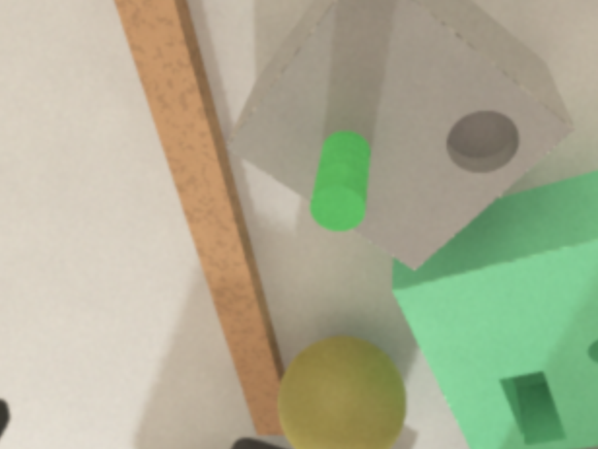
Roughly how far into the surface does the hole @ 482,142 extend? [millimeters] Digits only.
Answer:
9
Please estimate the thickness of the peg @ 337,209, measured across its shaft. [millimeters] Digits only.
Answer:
14
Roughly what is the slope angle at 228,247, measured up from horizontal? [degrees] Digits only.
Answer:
0
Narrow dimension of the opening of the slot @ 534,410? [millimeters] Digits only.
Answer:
17
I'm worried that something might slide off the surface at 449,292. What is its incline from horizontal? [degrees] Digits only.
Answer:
0
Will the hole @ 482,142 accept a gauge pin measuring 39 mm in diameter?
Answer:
no
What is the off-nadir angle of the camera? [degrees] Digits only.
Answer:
38
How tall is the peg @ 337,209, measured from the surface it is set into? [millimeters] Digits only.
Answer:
29
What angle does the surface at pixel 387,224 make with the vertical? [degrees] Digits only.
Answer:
90
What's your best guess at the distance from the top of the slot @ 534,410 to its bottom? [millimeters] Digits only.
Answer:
31
